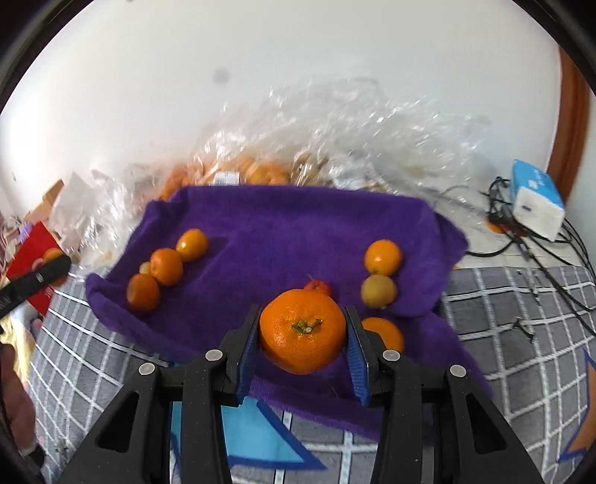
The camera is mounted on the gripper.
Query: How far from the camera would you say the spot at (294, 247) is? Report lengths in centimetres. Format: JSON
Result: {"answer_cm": 23.4}
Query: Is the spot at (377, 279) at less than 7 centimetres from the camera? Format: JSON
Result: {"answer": false}
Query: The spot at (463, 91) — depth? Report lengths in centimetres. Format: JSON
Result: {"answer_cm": 22.9}
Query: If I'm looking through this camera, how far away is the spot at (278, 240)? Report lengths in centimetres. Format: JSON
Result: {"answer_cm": 24.5}
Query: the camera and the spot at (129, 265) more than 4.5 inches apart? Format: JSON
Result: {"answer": true}
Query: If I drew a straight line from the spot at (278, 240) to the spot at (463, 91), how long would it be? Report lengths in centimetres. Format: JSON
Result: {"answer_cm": 37.7}
